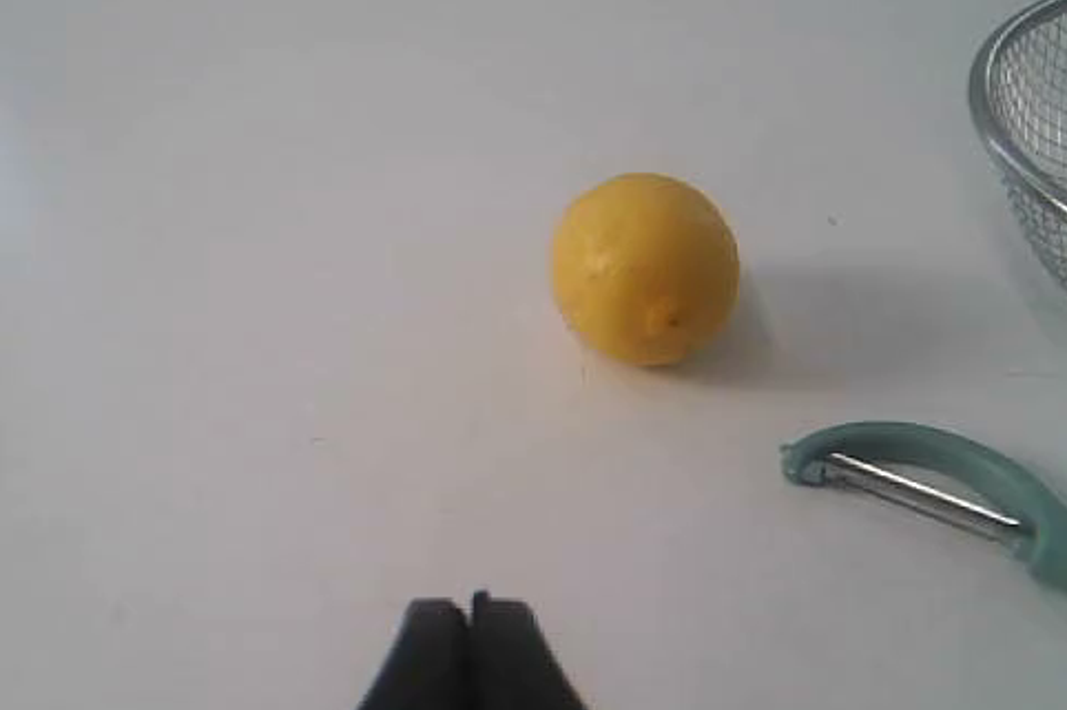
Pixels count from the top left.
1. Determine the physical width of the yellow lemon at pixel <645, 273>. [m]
0.052
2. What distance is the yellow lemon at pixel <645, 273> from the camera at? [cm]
29.1
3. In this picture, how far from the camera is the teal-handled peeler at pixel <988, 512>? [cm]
27.1
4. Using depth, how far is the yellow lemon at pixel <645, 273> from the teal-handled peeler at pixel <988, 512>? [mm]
103
